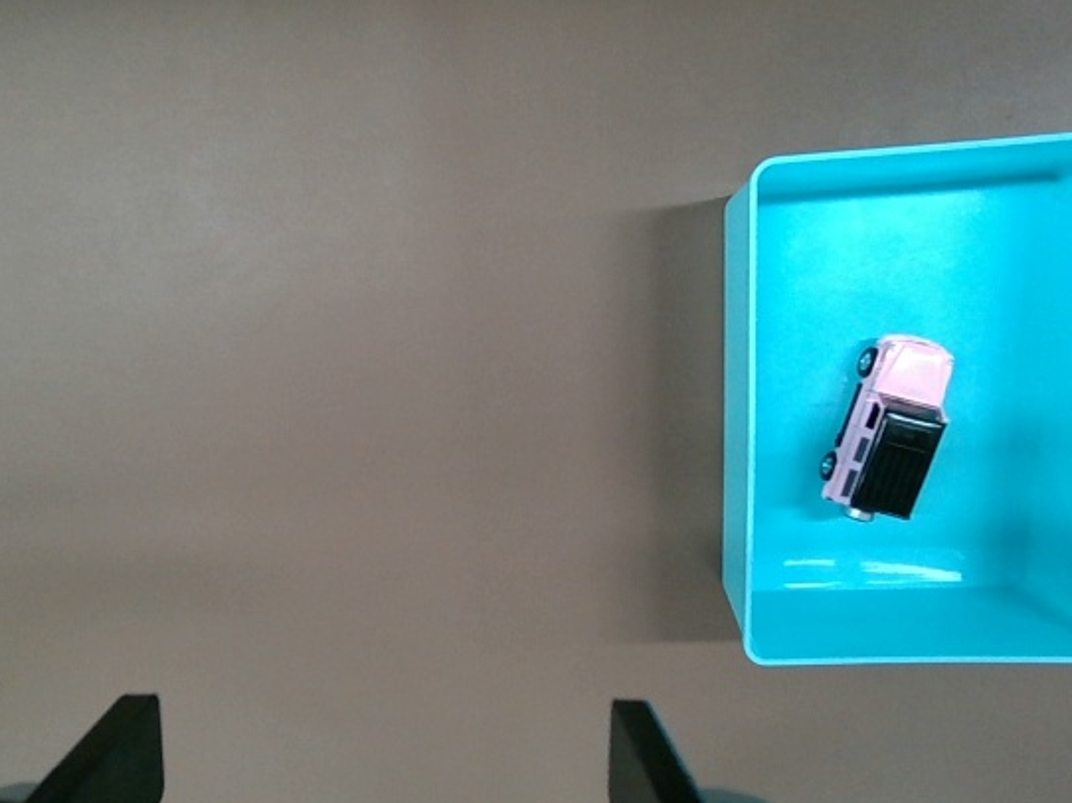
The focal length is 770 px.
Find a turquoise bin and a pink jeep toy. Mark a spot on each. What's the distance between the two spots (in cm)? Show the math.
Turquoise bin: at (938, 242), depth ≈ 53.4 cm
Pink jeep toy: at (877, 465), depth ≈ 52.6 cm
Gap in the image plane ≈ 16.5 cm
Depth gap = 53.4 − 52.6 = 0.8 cm
Straight-line distance = √(gap in the image plane² + depth gap²) = √(16.5² + 0.8²) = 16.5 cm
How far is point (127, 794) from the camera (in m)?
0.14
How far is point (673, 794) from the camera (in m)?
0.12
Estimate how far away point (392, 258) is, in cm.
57.7
